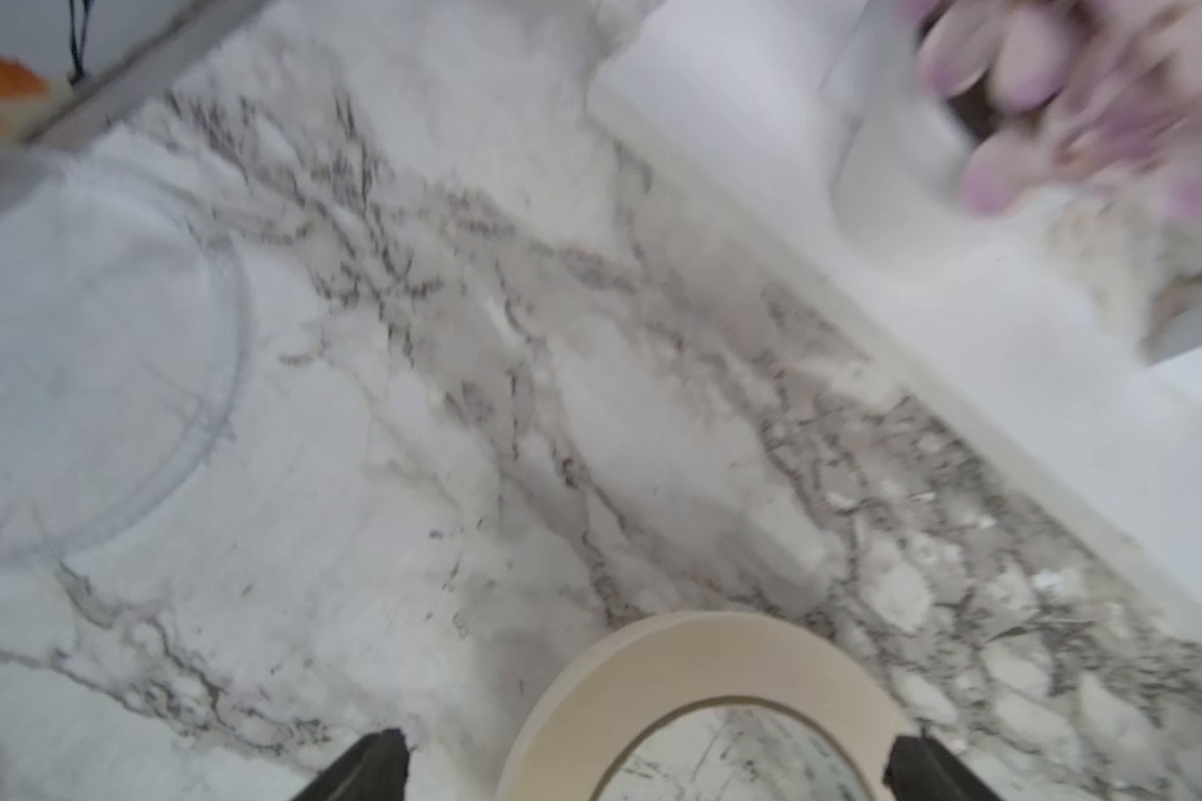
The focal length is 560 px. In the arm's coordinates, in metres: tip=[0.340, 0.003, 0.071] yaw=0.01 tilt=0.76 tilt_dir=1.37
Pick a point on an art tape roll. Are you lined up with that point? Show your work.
Art tape roll: at (680, 662)
Where the gripper would land, going straight down: (613, 718)
Error right in the picture: about 0.017 m
Error up in the picture: about 0.012 m
Picture right, in the arm's axes = (cos(yaw), sin(yaw)) = (cos(0.01), sin(0.01)) = (1.000, 0.010)
Picture up, in the arm's axes = (-sin(yaw), cos(yaw)) = (-0.010, 1.000)
Move = error right * picture right + error up * picture up = 0.017 * (1.000, 0.010) + 0.012 * (-0.010, 1.000) = (0.017, 0.012) m
New position = tip + move = (0.340, 0.003) + (0.017, 0.012) = (0.357, 0.015) m
Length of the move = sqrt(0.017^2 + 0.012^2) = 0.021 m
Lined up (within 0.02 m)? 0.021 >= 0.02, so no
